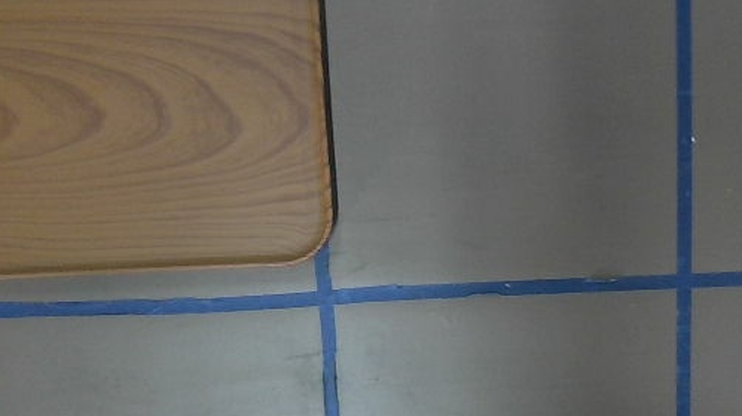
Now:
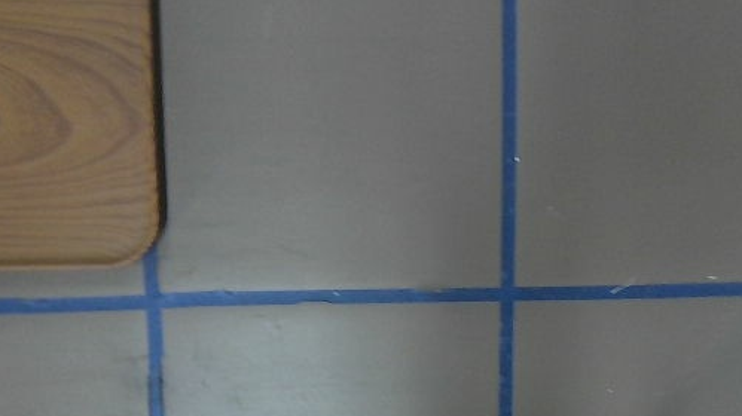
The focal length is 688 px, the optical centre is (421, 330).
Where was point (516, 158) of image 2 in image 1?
[696, 136]
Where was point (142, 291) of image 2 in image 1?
[314, 288]
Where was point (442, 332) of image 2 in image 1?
[617, 320]
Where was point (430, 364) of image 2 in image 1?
[605, 354]
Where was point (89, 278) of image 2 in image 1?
[262, 277]
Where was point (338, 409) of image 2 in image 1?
[511, 402]
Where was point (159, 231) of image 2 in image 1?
[332, 227]
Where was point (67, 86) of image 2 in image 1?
[237, 84]
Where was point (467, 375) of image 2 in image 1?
[644, 364]
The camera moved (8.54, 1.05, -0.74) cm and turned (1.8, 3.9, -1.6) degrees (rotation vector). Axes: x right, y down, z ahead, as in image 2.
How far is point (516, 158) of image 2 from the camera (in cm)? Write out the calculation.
Match in image 1: (696, 136)
Lens distortion: small
With the camera's turn undone = (696, 136) rotated by (-1.8, -3.9, 1.6) degrees = (646, 170)
Disparity in x = 646 - 516 = 130 px
Pixels from centre = 646 - 421 = 225 px
Depth = (focal length × move right - pixels from centre × move ahead) / disparity = (688 × 8.54 - 225 × (-0.74)) / 130 = (5875.52 - (-166.5)) / 130 = 6042.02 / 130 = 46.5 cm
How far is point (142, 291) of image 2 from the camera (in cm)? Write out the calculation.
Match in image 1: (314, 288)
Lens distortion: small
With the camera's turn undone = (314, 288) rotated by (-1.8, -3.9, 1.6) degrees = (267, 306)
Disparity in x = 267 - 142 = 125 px
Pixels from centre = 267 - 421 = -154 px
Depth = (focal length × move right - pixels from centre × move ahead) / disparity = (688 × 8.54 - (-154) × (-0.74)) / 125 = (5875.52 - 113.96) / 125 = 5761.56 / 125 = 46.1 cm
